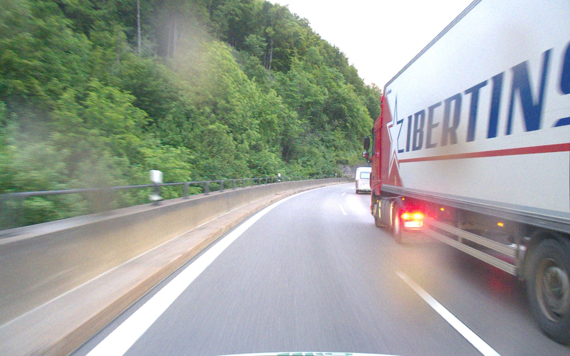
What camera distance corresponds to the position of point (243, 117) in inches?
2756

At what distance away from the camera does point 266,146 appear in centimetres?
6381

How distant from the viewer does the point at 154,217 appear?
28.4 ft

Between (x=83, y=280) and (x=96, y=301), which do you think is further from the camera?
(x=83, y=280)

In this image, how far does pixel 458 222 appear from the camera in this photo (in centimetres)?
883

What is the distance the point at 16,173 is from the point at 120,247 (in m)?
19.4

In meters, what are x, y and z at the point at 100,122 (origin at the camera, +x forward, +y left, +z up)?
(39.70, 15.70, 4.16)

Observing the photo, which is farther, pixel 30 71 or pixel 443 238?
pixel 30 71

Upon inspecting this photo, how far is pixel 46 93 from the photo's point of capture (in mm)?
42484

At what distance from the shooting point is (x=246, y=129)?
65109 millimetres

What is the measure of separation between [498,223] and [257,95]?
58391mm

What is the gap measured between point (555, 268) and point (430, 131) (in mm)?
4430

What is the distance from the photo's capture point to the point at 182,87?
62.6 metres

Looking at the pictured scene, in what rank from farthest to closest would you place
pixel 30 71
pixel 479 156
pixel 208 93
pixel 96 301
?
pixel 208 93 > pixel 30 71 > pixel 479 156 > pixel 96 301

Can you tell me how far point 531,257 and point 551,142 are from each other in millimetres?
1238

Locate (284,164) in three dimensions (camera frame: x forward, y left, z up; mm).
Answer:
(69172, 724, 1453)

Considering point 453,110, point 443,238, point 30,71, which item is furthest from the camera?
point 30,71

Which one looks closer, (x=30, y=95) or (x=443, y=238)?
(x=443, y=238)

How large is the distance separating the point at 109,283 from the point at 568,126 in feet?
17.4

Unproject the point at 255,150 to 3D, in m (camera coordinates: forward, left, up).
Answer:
(65.68, 4.68, 3.19)

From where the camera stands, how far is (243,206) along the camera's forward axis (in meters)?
20.5

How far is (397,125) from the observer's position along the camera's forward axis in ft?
38.5

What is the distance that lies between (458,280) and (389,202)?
582 centimetres
